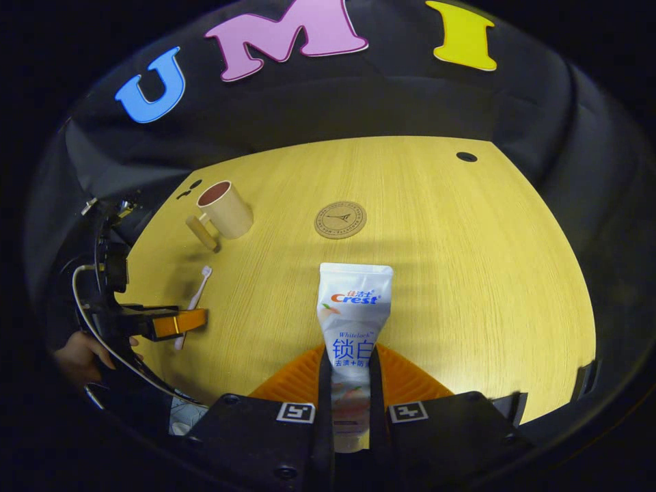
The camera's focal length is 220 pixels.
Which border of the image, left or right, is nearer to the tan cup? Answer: left
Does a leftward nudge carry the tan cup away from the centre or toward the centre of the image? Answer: away from the centre
